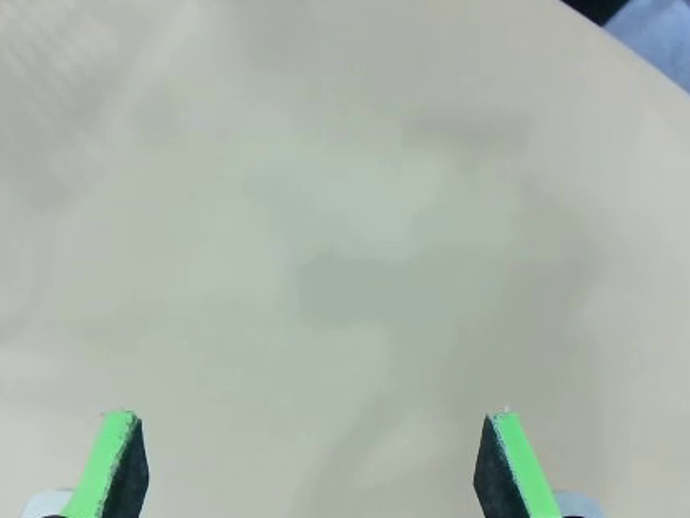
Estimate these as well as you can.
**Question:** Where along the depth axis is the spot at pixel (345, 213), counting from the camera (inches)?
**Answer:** about 14.9in

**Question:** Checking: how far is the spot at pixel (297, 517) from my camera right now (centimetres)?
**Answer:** about 35.1cm

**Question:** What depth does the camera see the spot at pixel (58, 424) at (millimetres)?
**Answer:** about 330mm

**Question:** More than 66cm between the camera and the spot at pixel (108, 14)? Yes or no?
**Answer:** no

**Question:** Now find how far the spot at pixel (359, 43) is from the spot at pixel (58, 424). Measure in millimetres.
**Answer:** about 321mm

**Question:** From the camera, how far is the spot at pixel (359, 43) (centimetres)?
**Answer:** about 39.6cm

